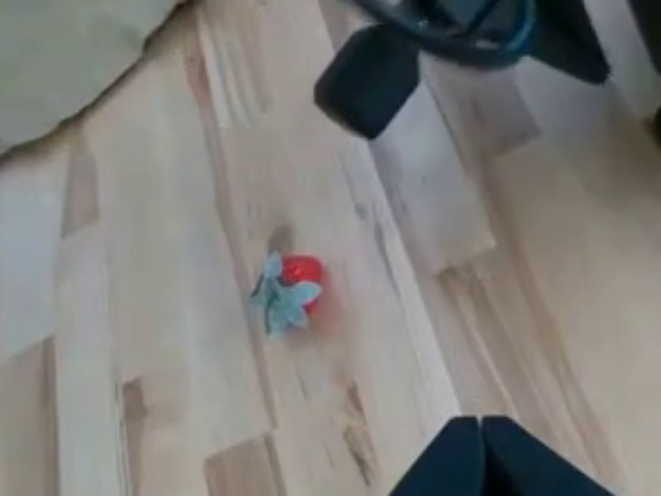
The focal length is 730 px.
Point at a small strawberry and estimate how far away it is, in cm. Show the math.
Pixel: (285, 294)
Endpoints: (269, 333), (302, 254)
Span in pixels = sqrt((302 - 269)**2 + (333 - 254)**2) = 86 px
Actual span ~ 4.4 cm
Distance from the camera = focal length * actual span / span in pixels = 730 * 4.4 / 86 = 37.3 cm
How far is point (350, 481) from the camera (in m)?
0.33
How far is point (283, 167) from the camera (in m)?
0.43
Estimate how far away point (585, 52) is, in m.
0.33
